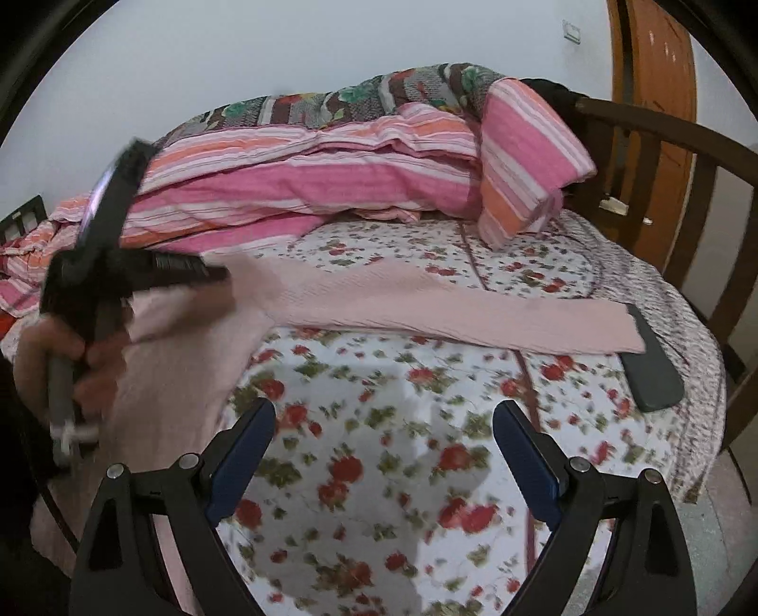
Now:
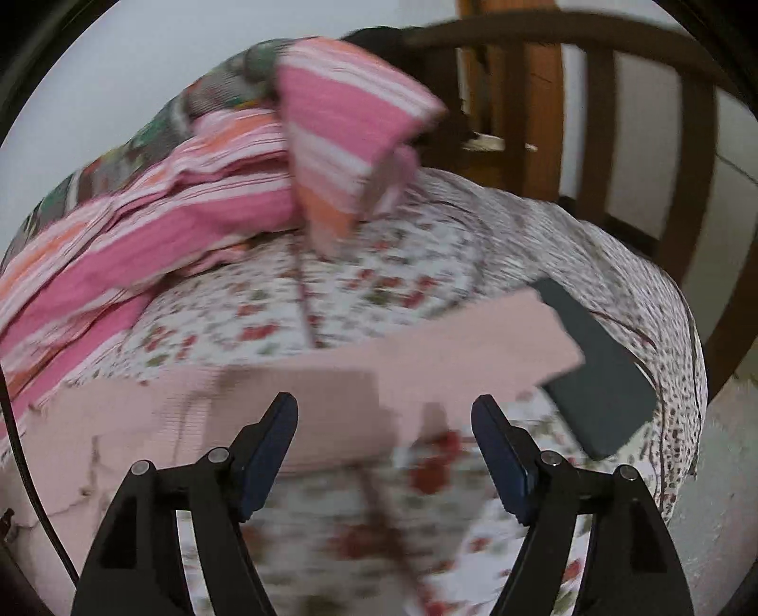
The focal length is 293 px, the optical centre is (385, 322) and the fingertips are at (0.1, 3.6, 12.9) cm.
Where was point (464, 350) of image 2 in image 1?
[577, 320]
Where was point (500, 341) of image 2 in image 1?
[599, 323]
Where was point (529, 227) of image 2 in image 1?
[631, 274]
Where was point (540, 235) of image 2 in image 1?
[637, 281]
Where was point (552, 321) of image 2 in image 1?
[632, 323]
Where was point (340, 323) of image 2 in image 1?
[501, 285]
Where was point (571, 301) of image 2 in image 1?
[645, 323]
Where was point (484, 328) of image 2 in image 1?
[591, 314]
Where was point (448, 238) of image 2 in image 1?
[576, 263]
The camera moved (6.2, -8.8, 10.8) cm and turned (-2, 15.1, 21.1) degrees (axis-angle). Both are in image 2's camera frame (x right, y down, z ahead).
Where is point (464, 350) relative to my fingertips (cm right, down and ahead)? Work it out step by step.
Same point in image 1: (577, 320)
Lens distortion: too large to triangulate
Estimated depth ≈ 18.9 cm
Right of the camera = (x - centre x) · depth / focal length = (464 - 385) · 18.9 / 293 = 5.1 cm
Down from the camera = (y - centre y) · depth / focal length = (350 - 322) · 18.9 / 293 = 1.8 cm
Offset = (right, down, depth) - fingertips = (5.1, 1.8, 18.9) - (0.1, 3.6, 12.9) = (5.0, -1.8, 6.0) cm
Between the fingers? no
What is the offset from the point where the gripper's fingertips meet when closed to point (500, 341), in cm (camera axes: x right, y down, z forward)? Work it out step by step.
Same point in image 1: (599, 323)
Lens distortion: too large to triangulate
Estimated depth ≈ 18.6 cm
Right of the camera ≈ 7.7 cm
Down from the camera ≈ 1.3 cm
Offset = (right, down, depth) - fingertips = (7.7, 1.3, 18.6) - (0.1, 3.6, 12.9) = (7.6, -2.3, 5.7) cm
Between the fingers? no
